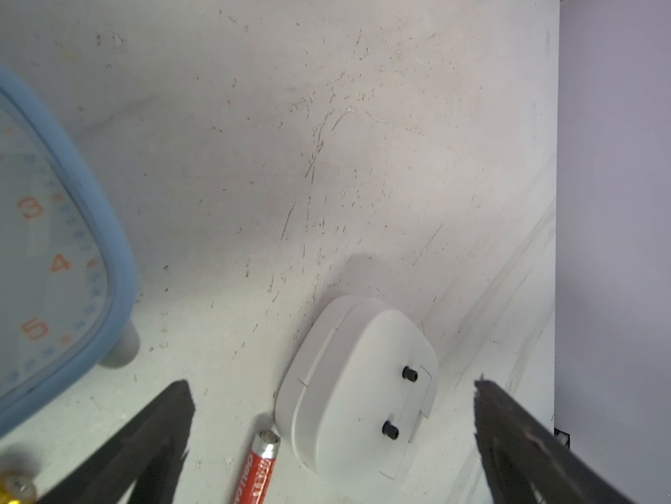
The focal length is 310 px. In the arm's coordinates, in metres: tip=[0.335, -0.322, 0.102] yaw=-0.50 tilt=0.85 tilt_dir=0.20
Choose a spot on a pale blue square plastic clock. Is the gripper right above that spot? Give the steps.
Pale blue square plastic clock: at (19, 280)
Going straight down, the gripper lands at: (230, 337)
Gap right in the picture: about -0.073 m
Gap up in the picture: about 0.035 m
Picture right, in the arm's axes = (cos(yaw), sin(yaw)) = (cos(-0.50), sin(-0.50)) = (0.878, -0.479)
Picture up, in the arm's axes = (-sin(yaw), cos(yaw)) = (0.479, 0.878)
Move = gap right * picture right + gap up * picture up = -0.073 * (0.878, -0.479) + 0.035 * (0.479, 0.878) = (-0.047, 0.066) m
Target = tip + move = (0.335, -0.322) + (-0.047, 0.066) = (0.288, -0.256) m
Distance to move = sqrt((-0.047)^2 + 0.066^2) = 0.081 m
Lined up (within 0.02 m)? 0.081 >= 0.02, so no
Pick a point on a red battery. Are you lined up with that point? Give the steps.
Red battery: at (252, 485)
Going straight down, the gripper lands at: (230, 337)
Gap right in the picture: about 0.009 m
Gap up in the picture: about -0.069 m
Picture right, in the arm's axes = (cos(yaw), sin(yaw)) = (cos(-0.50), sin(-0.50)) = (0.878, -0.479)
Picture up, in the arm's axes = (-sin(yaw), cos(yaw)) = (0.479, 0.878)
Move = gap right * picture right + gap up * picture up = 0.009 * (0.878, -0.479) + (-0.069) * (0.479, 0.878) = (-0.025, -0.065) m
Target = tip + move = (0.335, -0.322) + (-0.025, -0.065) = (0.310, -0.387) m
Distance to move = sqrt((-0.025)^2 + (-0.065)^2) = 0.070 m
Lined up (within 0.02 m)? 0.070 >= 0.02, so no
